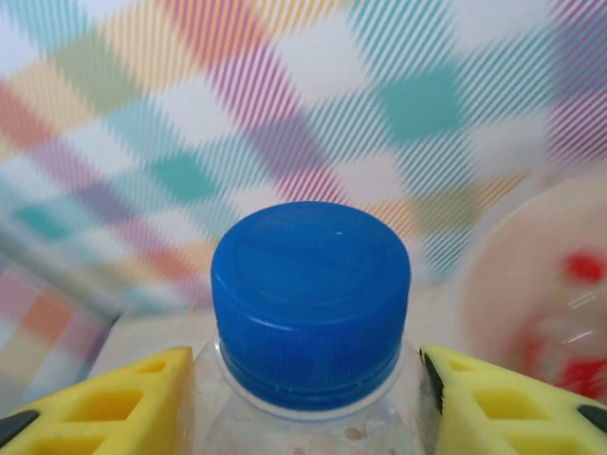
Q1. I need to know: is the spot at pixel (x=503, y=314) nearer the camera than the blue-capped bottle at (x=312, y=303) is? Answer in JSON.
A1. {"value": false}

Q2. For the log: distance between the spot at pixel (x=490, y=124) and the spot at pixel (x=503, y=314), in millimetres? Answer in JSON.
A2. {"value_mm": 230}

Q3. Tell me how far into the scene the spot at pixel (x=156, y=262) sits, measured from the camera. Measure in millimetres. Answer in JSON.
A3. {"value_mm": 743}

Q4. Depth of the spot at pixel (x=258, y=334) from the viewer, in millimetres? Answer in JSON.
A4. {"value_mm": 68}

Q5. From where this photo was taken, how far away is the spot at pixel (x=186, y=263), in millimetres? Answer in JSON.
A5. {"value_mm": 730}

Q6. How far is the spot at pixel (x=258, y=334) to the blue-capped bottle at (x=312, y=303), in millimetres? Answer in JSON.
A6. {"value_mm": 11}

